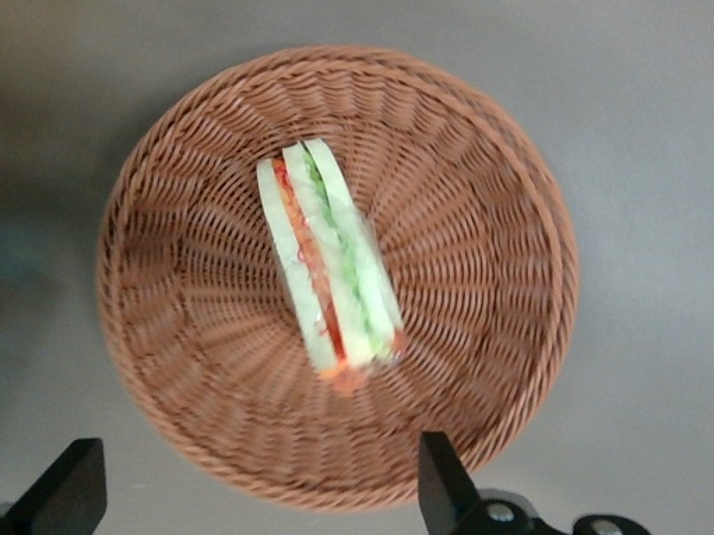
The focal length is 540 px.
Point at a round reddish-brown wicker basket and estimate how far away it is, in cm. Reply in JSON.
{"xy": [178, 278], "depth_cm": 37.7}
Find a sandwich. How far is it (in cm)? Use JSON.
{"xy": [327, 264], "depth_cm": 28.1}
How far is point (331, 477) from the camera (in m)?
0.366
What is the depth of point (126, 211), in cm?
32.3
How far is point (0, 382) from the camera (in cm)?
41.0
